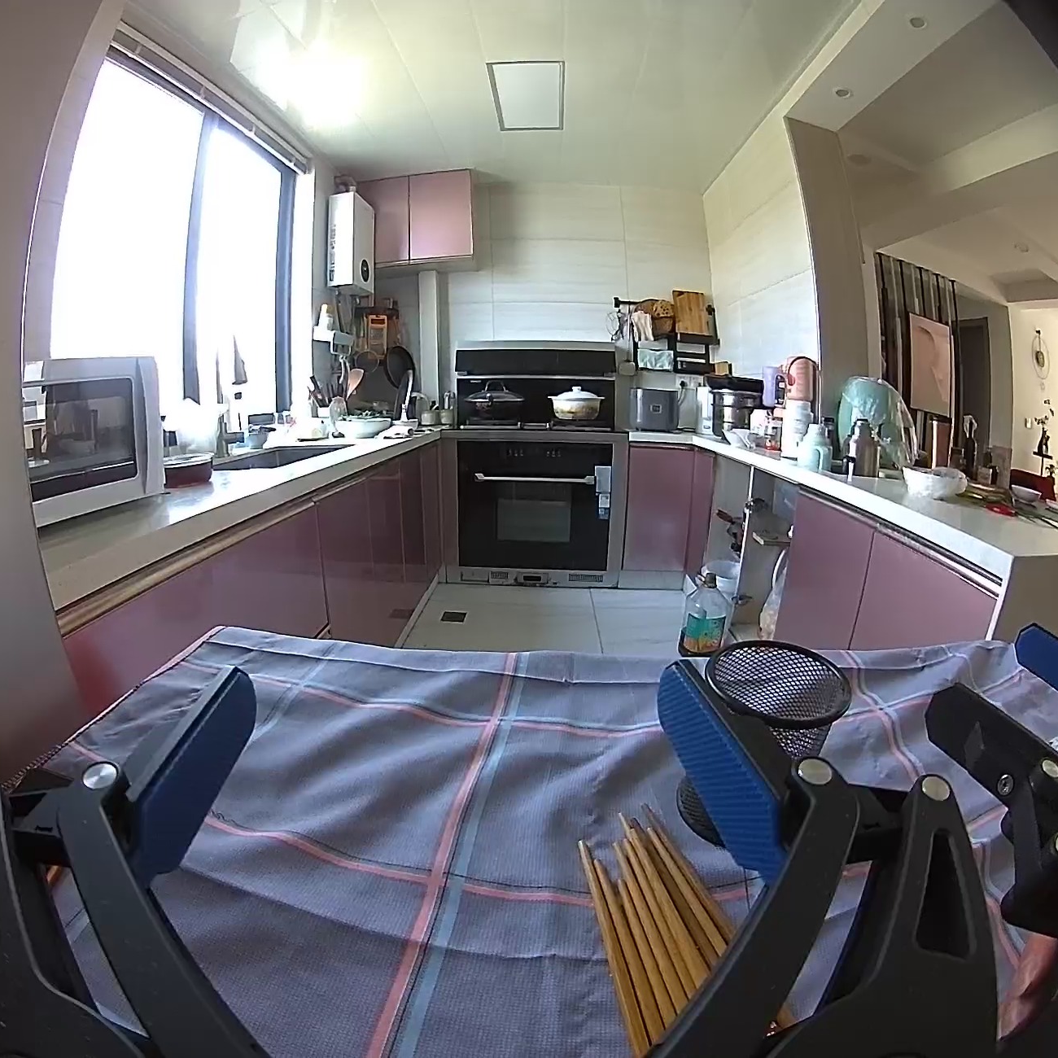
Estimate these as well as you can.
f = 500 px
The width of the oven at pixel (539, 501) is 83.6 centimetres.
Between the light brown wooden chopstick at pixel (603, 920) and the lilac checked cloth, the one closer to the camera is the light brown wooden chopstick.
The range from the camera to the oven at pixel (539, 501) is 243.8 centimetres.
